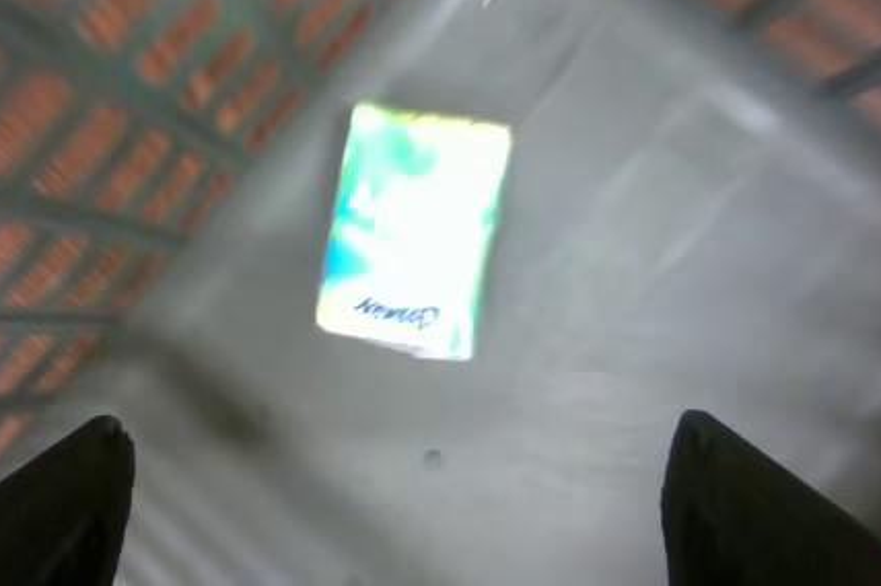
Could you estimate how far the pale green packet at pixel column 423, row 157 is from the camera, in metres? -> Approximately 0.214 m.
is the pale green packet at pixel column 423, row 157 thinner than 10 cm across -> yes
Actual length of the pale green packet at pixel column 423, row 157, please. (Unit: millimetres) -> 76 mm.
